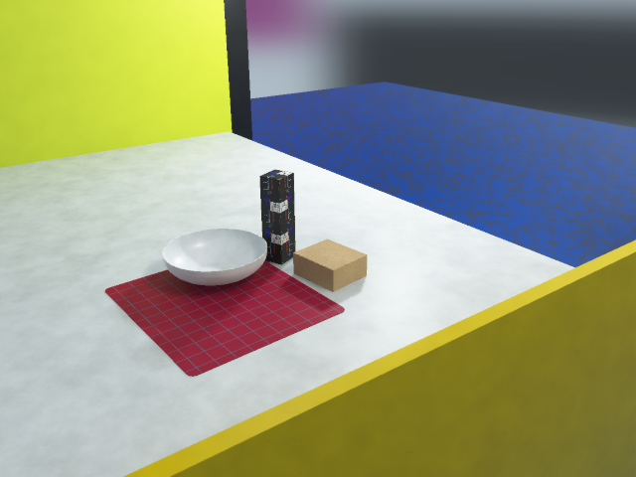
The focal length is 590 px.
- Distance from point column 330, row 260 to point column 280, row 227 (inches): 4.8
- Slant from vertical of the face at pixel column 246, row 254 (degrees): 57
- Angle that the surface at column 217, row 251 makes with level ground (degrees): 32
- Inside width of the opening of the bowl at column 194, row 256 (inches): 7.3
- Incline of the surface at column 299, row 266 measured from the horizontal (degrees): 90
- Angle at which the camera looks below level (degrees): 24
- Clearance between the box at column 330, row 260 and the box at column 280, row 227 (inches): 1.6
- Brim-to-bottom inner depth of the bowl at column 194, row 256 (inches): 2.0
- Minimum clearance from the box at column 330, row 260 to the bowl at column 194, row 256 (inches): 1.9
